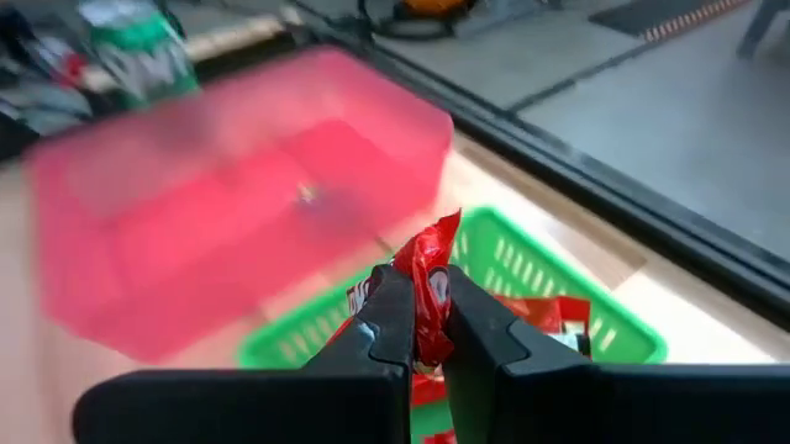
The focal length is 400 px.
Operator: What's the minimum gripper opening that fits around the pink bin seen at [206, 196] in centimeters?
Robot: Approximately 25.0 cm
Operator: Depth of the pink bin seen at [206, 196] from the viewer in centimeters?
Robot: Approximately 34.1 cm
